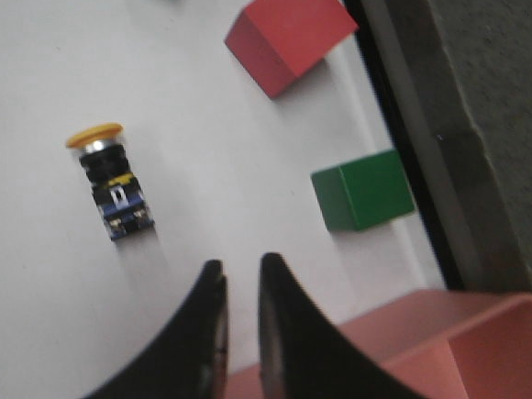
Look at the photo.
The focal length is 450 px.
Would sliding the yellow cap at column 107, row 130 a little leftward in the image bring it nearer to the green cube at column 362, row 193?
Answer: No.
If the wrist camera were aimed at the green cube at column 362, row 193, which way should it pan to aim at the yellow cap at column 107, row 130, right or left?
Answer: Left.
